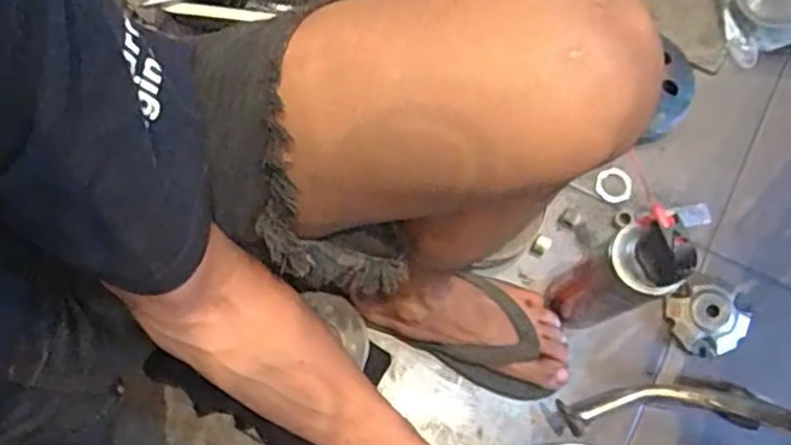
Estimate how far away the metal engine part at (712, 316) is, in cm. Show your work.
Endpoints: (664, 320), (751, 320)
Physical span ≈ 9.3 cm
Span in the image = 751 − 664 = 87 px
Focal length ≈ 690 px
Depth = focal length × physical span ÷ span in the image = 690 × 9.3 ÷ 87 = 73.8 cm
